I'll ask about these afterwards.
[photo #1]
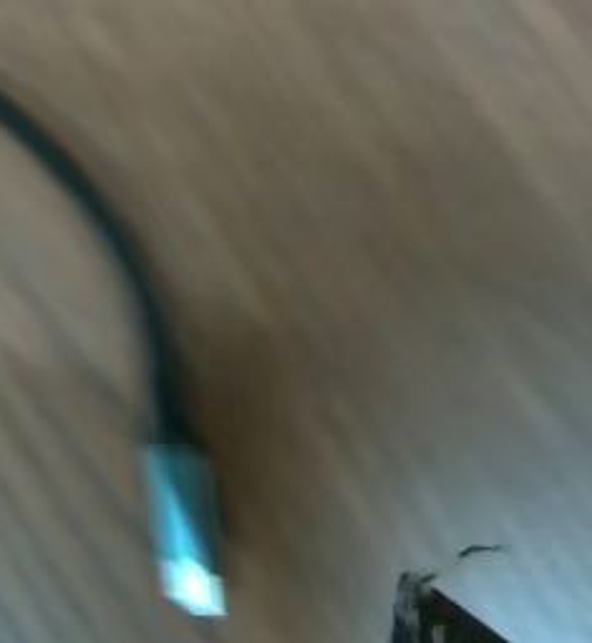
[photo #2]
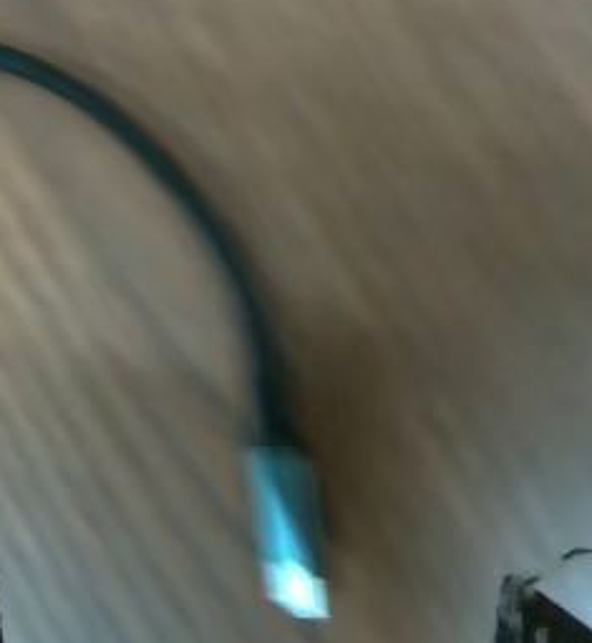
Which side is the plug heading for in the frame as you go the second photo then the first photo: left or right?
left
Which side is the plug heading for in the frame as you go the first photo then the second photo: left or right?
right
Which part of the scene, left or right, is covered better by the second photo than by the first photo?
left
